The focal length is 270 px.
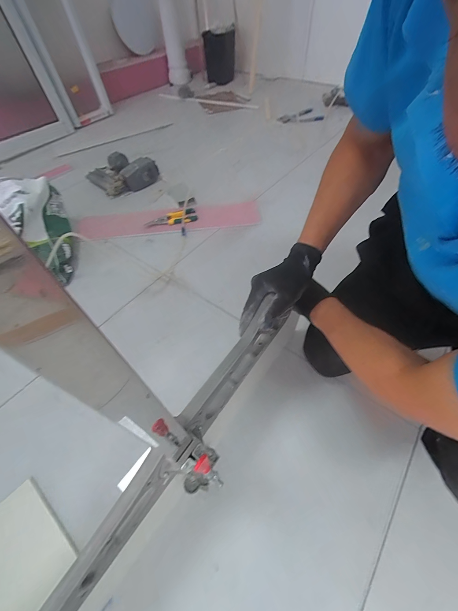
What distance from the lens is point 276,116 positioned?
1437 millimetres

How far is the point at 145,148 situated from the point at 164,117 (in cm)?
26.3

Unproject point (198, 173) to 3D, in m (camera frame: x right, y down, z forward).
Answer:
(-0.135, -0.588, 1.192)

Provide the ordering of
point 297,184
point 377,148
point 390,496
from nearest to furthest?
point 377,148
point 390,496
point 297,184

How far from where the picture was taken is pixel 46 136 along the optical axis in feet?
3.951

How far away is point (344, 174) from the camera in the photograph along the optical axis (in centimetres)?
38.3

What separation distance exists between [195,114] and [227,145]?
442 mm

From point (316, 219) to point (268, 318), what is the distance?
0.540 feet

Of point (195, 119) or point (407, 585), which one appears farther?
point (195, 119)

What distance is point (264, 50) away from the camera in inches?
61.03

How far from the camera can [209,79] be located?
69.20 inches

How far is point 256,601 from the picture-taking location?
1.414 ft

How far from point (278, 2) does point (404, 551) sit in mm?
2179

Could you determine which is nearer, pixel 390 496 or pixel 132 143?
pixel 390 496

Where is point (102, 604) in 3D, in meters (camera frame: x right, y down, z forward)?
(-0.198, 0.467, 0.417)

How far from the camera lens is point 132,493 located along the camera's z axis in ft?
0.990

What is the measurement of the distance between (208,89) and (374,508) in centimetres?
215.5

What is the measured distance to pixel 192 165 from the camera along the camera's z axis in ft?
3.953

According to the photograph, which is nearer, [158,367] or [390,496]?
[390,496]

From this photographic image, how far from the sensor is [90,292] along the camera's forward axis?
2.638 ft

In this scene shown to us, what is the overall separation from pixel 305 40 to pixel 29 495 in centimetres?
225.5

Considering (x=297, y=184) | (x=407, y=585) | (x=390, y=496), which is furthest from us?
(x=297, y=184)

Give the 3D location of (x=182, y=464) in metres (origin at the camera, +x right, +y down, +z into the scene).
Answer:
(-0.055, 0.186, 0.314)
